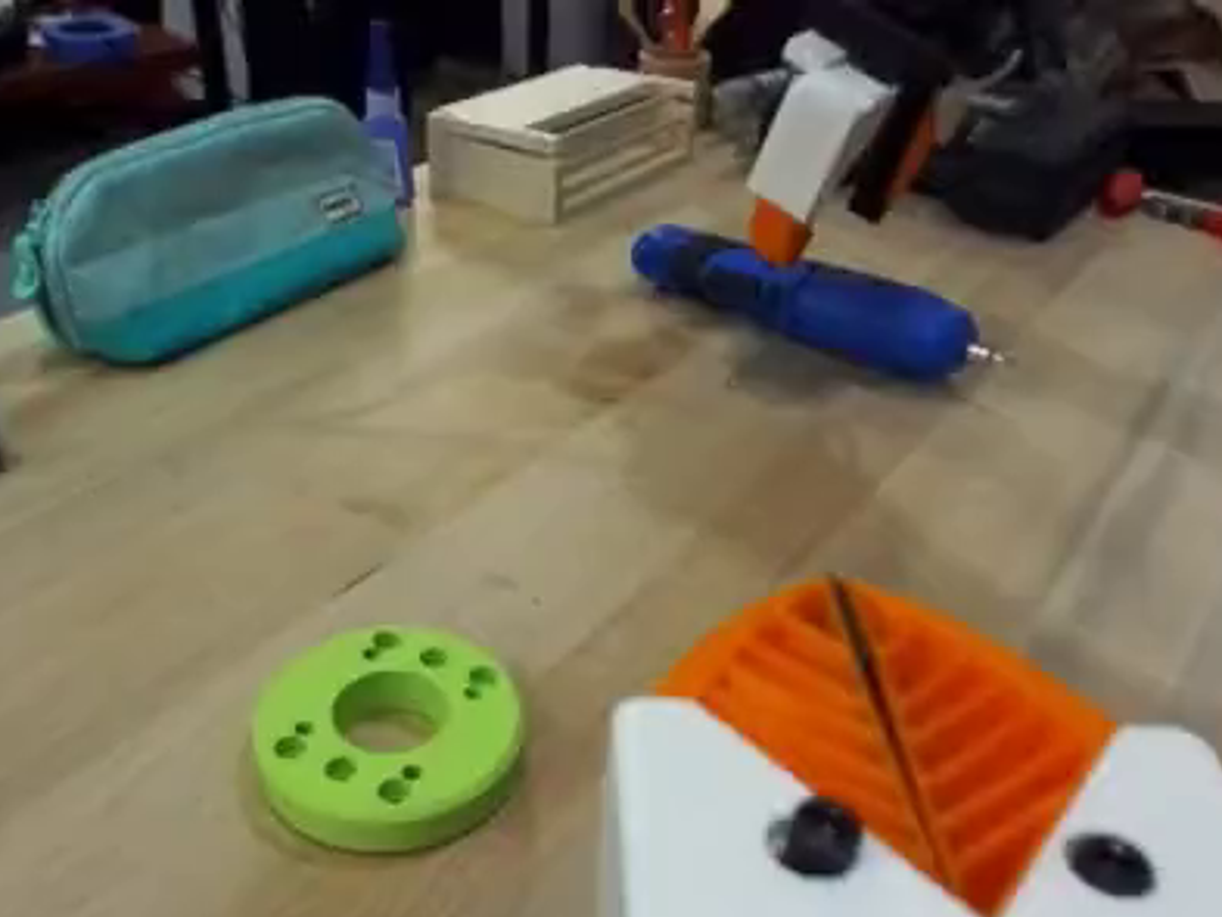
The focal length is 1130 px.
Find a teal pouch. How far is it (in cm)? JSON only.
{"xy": [228, 216], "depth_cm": 62.2}
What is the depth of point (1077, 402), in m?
0.60
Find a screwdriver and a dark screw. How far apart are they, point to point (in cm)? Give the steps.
Screwdriver: pixel (850, 312), depth ≈ 60.6 cm
Dark screw: pixel (1111, 865), depth ≈ 13.6 cm
Gap across the image ≈ 19.5 cm
Depth gap = 60.6 - 13.6 = 47.0 cm
Distance = √(gap across the image² + depth gap²) = √(19.5² + 47.0²) = 50.9 cm
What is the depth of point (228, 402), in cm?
57.1
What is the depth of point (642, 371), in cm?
61.4
